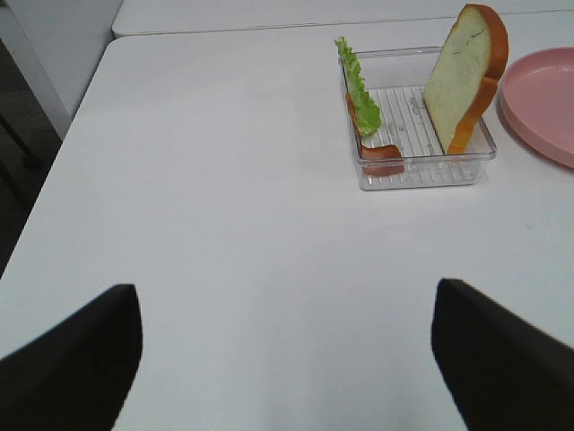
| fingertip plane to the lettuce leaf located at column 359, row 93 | 0.389 m |
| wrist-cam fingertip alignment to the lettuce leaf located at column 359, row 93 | right by 0.086 m, then up by 0.005 m |
